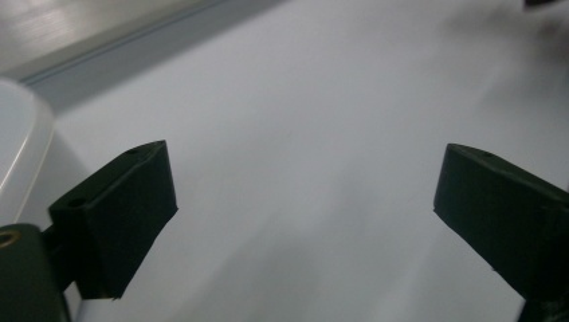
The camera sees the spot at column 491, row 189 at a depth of 7.5cm.
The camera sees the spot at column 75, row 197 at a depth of 6.2cm.
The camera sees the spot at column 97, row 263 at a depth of 6.1cm.
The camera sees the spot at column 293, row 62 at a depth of 22.1cm.
